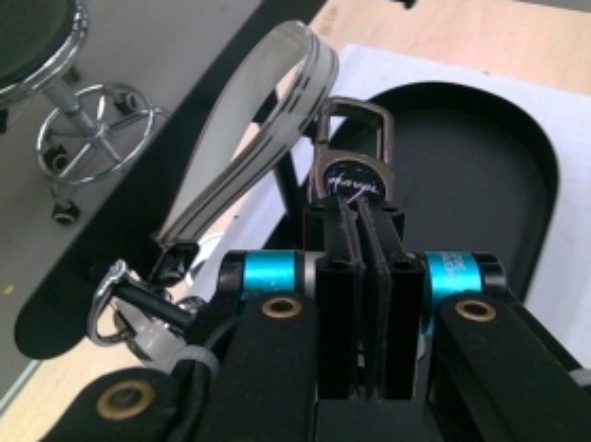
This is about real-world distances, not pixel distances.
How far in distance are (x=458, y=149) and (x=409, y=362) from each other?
288 mm

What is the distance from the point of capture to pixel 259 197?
351 millimetres

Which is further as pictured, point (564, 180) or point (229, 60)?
point (564, 180)

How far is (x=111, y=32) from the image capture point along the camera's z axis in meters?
1.580

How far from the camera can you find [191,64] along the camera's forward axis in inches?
55.86

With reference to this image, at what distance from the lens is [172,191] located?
0.142m

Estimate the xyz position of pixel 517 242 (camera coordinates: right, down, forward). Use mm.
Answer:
(146, 14, 297)

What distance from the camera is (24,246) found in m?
1.204

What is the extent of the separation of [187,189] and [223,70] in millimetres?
43

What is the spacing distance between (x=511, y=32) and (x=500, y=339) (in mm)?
429

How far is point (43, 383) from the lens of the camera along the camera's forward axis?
1.107 ft

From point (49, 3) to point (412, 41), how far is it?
0.794 meters

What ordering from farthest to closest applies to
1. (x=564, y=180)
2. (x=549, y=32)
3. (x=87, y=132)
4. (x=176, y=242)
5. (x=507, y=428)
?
(x=87, y=132) > (x=549, y=32) > (x=564, y=180) > (x=176, y=242) > (x=507, y=428)

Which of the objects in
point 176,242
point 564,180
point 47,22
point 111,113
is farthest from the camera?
point 111,113

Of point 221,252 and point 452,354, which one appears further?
point 221,252

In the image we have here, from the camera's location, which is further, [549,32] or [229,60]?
[549,32]

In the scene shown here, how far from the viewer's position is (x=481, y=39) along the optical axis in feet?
1.355

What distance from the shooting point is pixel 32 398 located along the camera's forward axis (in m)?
0.334

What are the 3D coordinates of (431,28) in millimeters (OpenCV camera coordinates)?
(130, -184, 432)

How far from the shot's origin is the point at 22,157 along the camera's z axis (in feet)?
4.468

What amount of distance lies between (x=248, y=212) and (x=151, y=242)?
20.9cm

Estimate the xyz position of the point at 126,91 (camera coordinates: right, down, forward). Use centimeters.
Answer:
(-45.6, -34.9, 124.1)

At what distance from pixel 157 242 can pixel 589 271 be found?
267 mm
